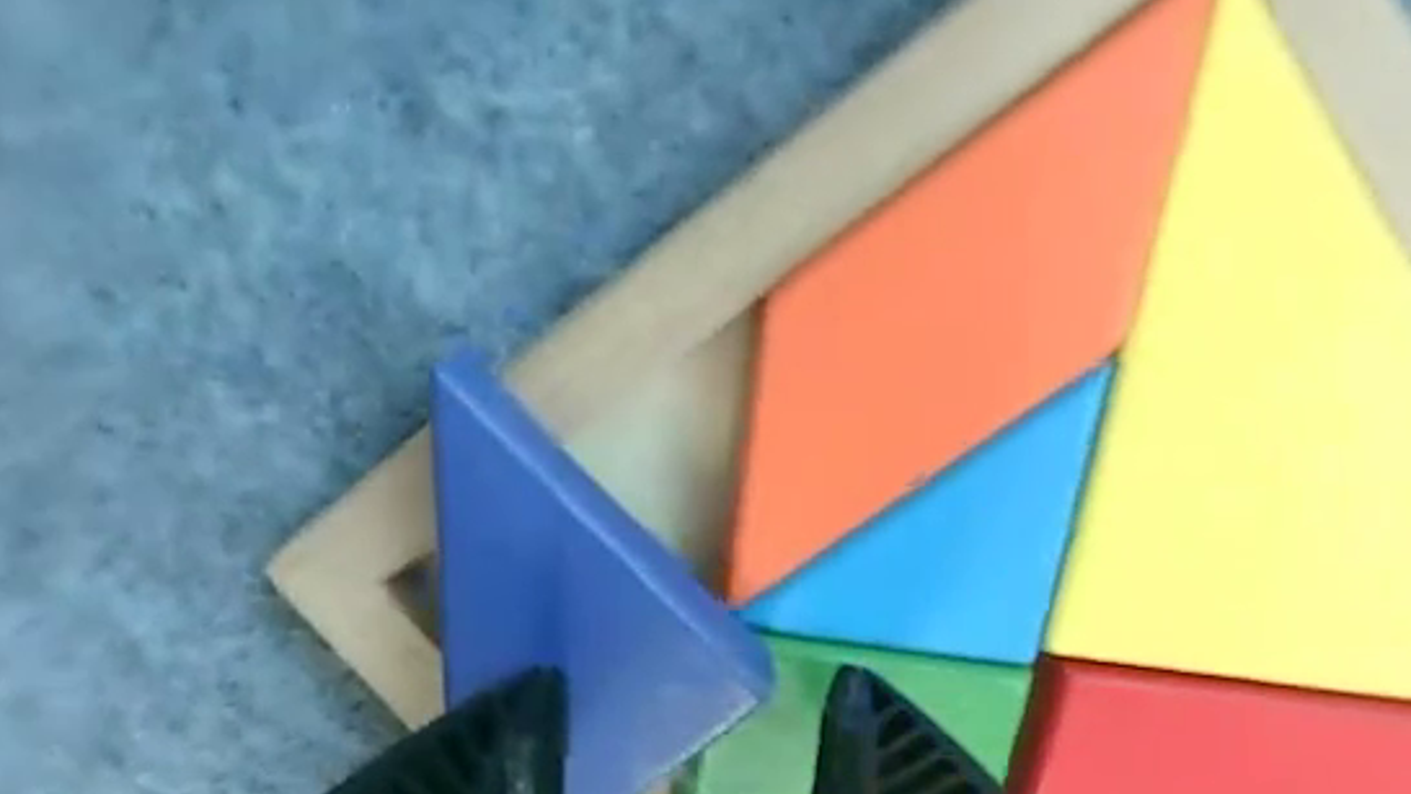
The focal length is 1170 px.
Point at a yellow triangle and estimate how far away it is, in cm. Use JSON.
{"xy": [1246, 544], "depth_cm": 13.4}
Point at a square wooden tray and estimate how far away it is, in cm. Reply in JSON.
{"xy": [637, 376], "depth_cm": 12.7}
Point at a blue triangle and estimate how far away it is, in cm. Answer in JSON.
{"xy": [952, 575], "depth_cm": 13.4}
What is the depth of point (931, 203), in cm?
11.9
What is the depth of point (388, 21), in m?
0.12
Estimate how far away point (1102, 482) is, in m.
0.13
